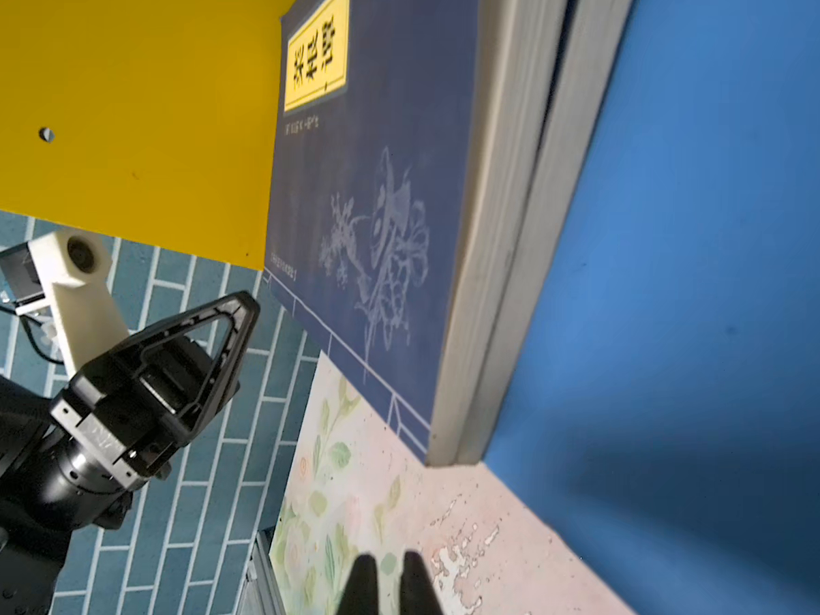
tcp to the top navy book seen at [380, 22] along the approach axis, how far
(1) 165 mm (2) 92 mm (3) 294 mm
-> (2)
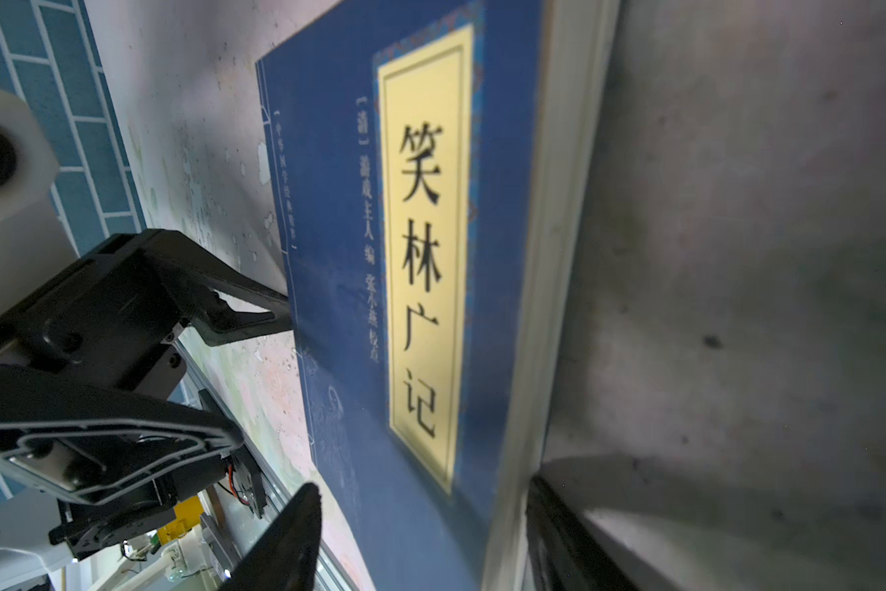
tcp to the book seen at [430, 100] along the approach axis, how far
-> 10 mm
